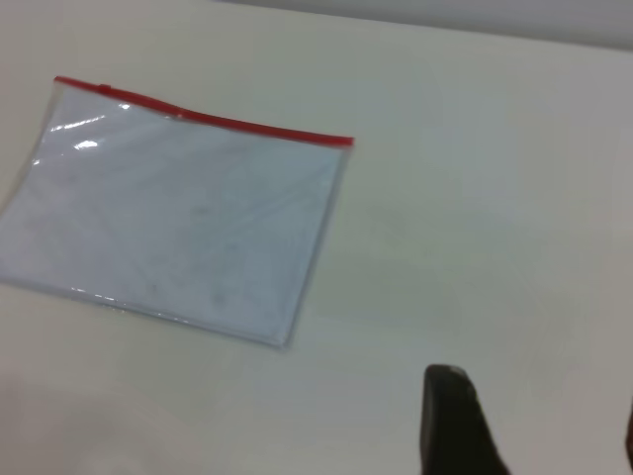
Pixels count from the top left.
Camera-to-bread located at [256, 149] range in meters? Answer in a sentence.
I don't see the bread anywhere in the frame.
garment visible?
No.
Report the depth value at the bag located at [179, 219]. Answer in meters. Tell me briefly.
Maybe 0.58 metres.
